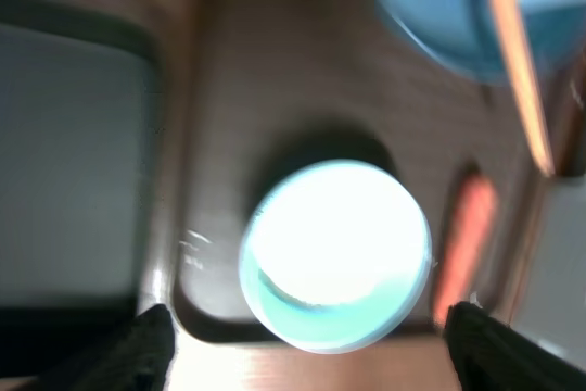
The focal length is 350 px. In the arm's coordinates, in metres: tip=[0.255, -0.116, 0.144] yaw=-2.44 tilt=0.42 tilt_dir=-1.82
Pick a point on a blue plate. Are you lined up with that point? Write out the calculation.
Blue plate: at (446, 25)
Spot straight below the gripper: (229, 200)
Offset right in the picture ≈ 0.156 m
Offset up in the picture ≈ 0.120 m
Picture right, in the arm's axes = (cos(yaw), sin(yaw)) = (cos(-2.44), sin(-2.44)) = (-0.764, -0.645)
Picture up, in the arm's axes = (-sin(yaw), cos(yaw)) = (0.645, -0.764)
Move = offset right × picture right + offset up × picture up = 0.156 × (-0.764, -0.645) + 0.120 × (0.645, -0.764) = (-0.042, -0.192) m
Target = tip + move = (0.255, -0.116) + (-0.042, -0.192) = (0.213, -0.308) m
Distance to move = √((-0.042)² + (-0.192)²) = 0.197 m
Lined up (within 0.02 m)? 0.197 ≥ 0.02, so no
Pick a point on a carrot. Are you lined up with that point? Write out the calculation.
Carrot: at (476, 200)
Spot straight below the gripper: (229, 200)
Offset right in the picture ≈ 0.184 m
Offset up in the picture ≈ -0.007 m
Picture right, in the arm's axes = (cos(yaw), sin(yaw)) = (cos(-2.44), sin(-2.44)) = (-0.764, -0.645)
Picture up, in the arm's axes = (-sin(yaw), cos(yaw)) = (0.645, -0.764)
Move = offset right × picture right + offset up × picture up = 0.184 × (-0.764, -0.645) + (-0.007) × (0.645, -0.764) = (-0.145, -0.113) m
Target = tip + move = (0.255, -0.116) + (-0.145, -0.113) = (0.110, -0.229) m
Distance to move = √((-0.145)² + (-0.113)²) = 0.184 m
Lined up (within 0.02 m)? 0.184 ≥ 0.02, so no
